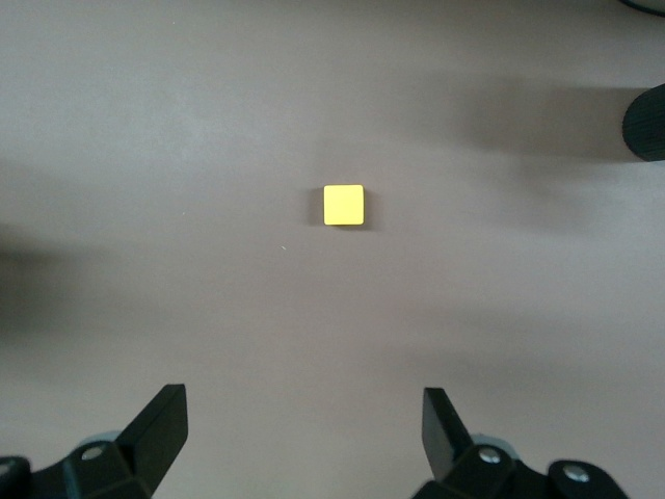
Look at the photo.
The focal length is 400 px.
The photo places the block at pixel x=345, y=206 at a depth of 510 mm.
Pixel x=429, y=122 lies at roughly 542 mm from the camera.
A straight line from pixel x=249, y=135 to the block at pixel x=345, y=206 would be 171 mm long.
The distance between the lens and pixel x=271, y=315 is 583 mm.
The range from the camera to pixel x=249, y=135 is 553 mm.
